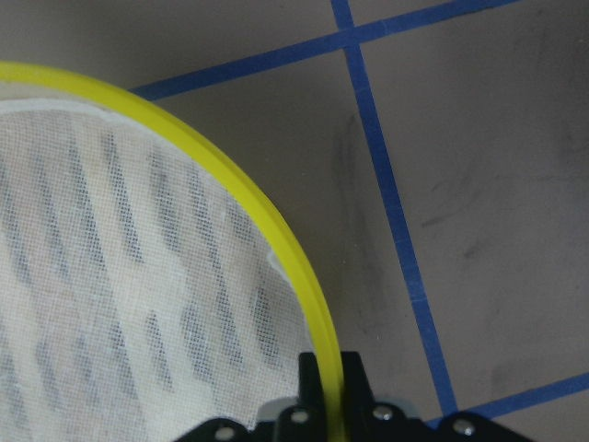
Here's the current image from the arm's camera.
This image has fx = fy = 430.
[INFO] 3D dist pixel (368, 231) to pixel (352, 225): 1.1 cm.
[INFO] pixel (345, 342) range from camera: 25.4 cm.
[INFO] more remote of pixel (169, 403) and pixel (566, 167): Pixel (566, 167).
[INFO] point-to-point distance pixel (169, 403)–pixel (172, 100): 16.4 cm.
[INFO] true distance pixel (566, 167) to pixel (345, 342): 17.0 cm.
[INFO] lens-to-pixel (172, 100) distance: 24.9 cm.
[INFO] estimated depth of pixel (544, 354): 25.7 cm.
